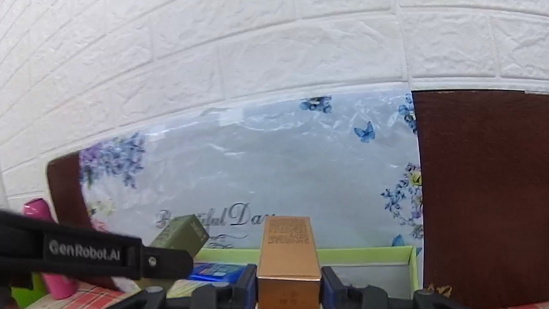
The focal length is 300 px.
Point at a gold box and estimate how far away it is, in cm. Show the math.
Pixel: (289, 265)
Endpoints: (258, 265), (319, 265)
Size in pixels = 319 − 258 = 61 px
Physical size ≈ 2.7 cm
Distance = focal length × physical size ÷ size in pixels = 300 × 2.7 ÷ 61 = 13.3 cm
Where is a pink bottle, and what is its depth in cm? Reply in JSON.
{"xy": [57, 285], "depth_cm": 44.3}
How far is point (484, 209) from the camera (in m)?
0.26
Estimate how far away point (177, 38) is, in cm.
32.7
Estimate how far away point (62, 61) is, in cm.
39.9
